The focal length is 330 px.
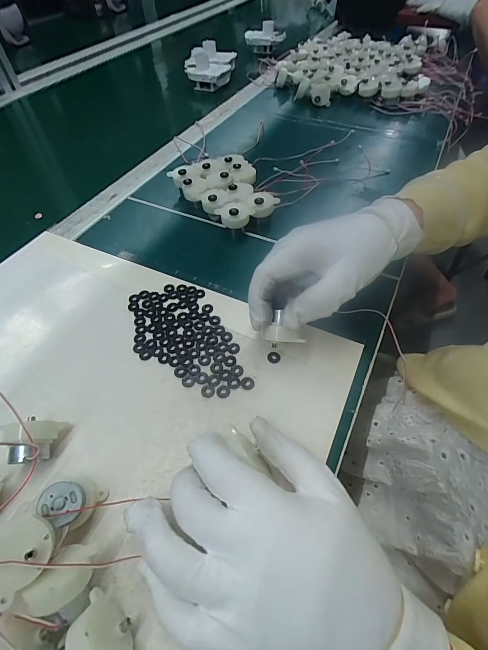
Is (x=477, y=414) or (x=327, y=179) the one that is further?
(x=327, y=179)

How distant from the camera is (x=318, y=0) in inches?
39.57

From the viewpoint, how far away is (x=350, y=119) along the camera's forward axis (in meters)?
0.546

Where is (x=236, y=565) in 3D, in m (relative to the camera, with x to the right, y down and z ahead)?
(-0.003, 0.119, 0.162)

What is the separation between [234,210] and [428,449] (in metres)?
0.289

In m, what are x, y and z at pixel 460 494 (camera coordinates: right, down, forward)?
(0.153, 0.120, 0.232)

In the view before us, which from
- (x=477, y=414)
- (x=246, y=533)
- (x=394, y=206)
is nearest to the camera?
(x=246, y=533)

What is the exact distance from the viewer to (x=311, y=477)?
0.199 metres

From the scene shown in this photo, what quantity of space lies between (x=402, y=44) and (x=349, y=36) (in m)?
0.118

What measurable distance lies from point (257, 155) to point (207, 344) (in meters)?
0.325

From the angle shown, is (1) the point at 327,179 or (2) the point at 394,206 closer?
(2) the point at 394,206

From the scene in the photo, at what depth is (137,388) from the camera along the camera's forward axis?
266 mm

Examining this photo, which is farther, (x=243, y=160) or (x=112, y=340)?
(x=243, y=160)

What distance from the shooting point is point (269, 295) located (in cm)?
25.7

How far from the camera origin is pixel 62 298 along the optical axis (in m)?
0.331

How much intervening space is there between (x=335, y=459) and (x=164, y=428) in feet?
0.412

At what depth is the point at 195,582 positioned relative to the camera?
16.4 centimetres

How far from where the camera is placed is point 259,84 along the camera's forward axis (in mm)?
661

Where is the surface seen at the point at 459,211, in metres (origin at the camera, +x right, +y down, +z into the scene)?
(0.190, -0.100, 0.290)

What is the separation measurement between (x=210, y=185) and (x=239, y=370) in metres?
0.247

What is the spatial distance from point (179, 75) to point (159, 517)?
76.9cm

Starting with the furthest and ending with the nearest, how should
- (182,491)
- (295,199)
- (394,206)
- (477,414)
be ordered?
(295,199), (394,206), (477,414), (182,491)

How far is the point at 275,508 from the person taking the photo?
173mm
